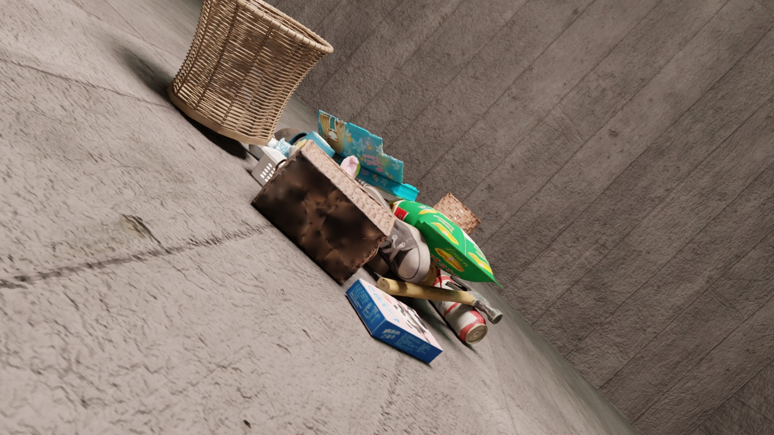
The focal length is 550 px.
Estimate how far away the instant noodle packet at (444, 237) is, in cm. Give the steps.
Endpoints: (401, 199), (483, 282)
True span ≈ 22.9 cm
Span in the image = √((483 − 401)² + (282 − 199)²) = 117 px
Distance = focal length × true span ÷ span in the image = 550 × 22.9 ÷ 117 = 107.6 cm
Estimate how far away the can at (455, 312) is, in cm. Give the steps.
Endpoints: (436, 279), (482, 339)
True span ≈ 16.6 cm
Span in the image = √((482 − 436)² + (339 − 279)²) = 76 px
Distance = focal length × true span ÷ span in the image = 550 × 16.6 ÷ 76 = 120.1 cm
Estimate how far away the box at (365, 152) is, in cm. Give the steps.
Endpoints: (322, 111), (413, 201)
True span ≈ 26.7 cm
Span in the image = √((413 − 322)² + (201 − 111)²) = 128 px
Distance = focal length × true span ÷ span in the image = 550 × 26.7 ÷ 128 = 114.7 cm
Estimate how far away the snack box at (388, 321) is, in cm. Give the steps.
Endpoints: (345, 294), (441, 352)
True span ≈ 16.1 cm
Span in the image = √((441 − 345)² + (352 − 294)²) = 112 px
Distance = focal length × true span ÷ span in the image = 550 × 16.1 ÷ 112 = 79.1 cm
